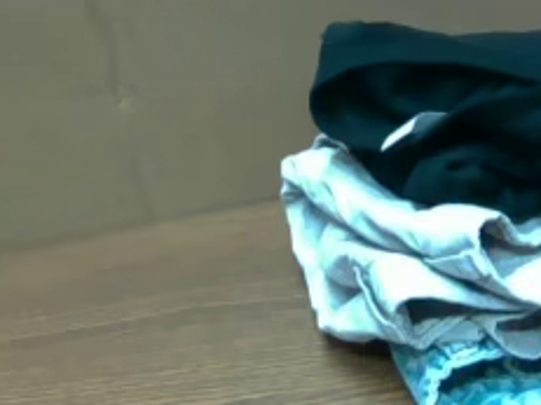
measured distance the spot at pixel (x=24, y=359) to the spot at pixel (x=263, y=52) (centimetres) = 28.6
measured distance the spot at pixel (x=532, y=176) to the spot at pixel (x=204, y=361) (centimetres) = 20.9
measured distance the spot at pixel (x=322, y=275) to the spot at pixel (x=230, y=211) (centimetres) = 19.3
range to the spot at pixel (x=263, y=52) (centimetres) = 58.5
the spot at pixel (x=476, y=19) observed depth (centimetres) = 58.4
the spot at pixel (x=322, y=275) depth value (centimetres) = 46.4
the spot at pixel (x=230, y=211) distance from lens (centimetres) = 64.2
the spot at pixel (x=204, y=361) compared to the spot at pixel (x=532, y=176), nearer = spot at pixel (x=532, y=176)
